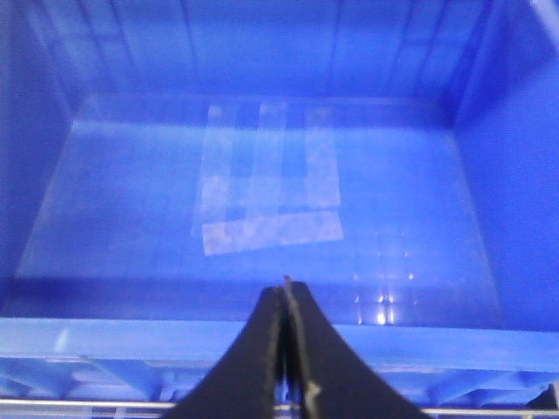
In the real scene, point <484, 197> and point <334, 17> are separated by 20.9 centimetres, point to point.
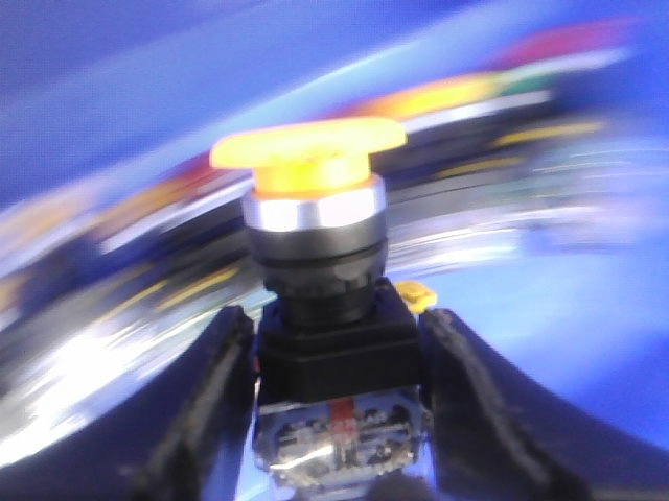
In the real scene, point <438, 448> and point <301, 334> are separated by 3.4 centimetres, point to point.
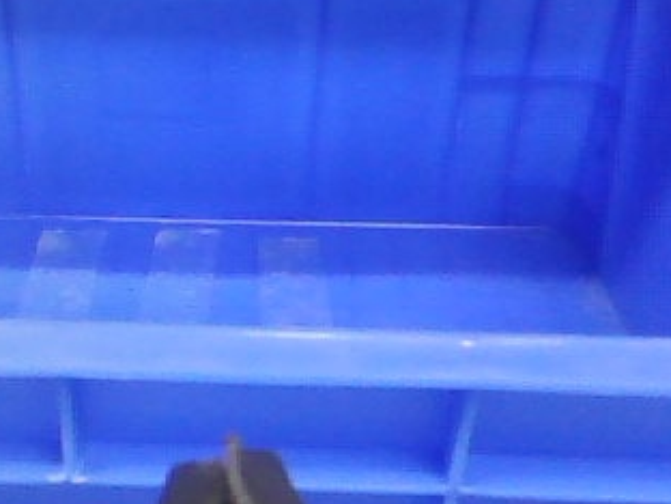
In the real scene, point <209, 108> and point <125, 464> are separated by 31.5 centimetres, point to point.
